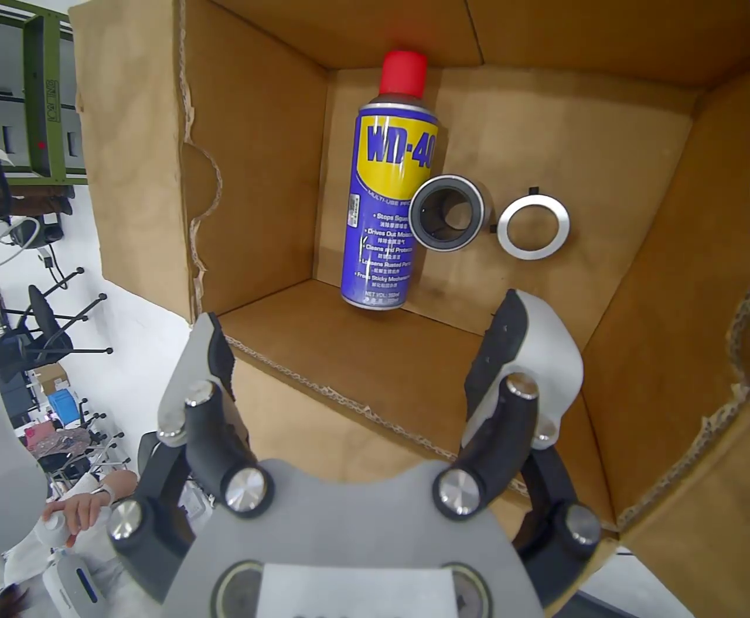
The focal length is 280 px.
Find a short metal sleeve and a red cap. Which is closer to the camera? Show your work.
Short metal sleeve: at (448, 214), depth: about 23.6 cm
Red cap: at (404, 74), depth: about 19.2 cm
Comparison: 19.2 < 23.6
Closer to the camera: red cap
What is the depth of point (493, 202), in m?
0.231
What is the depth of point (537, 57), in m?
0.173
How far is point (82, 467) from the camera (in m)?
2.319
